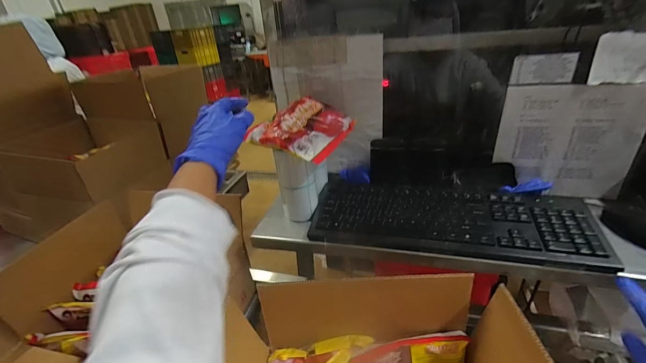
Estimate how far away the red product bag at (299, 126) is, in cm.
52.6
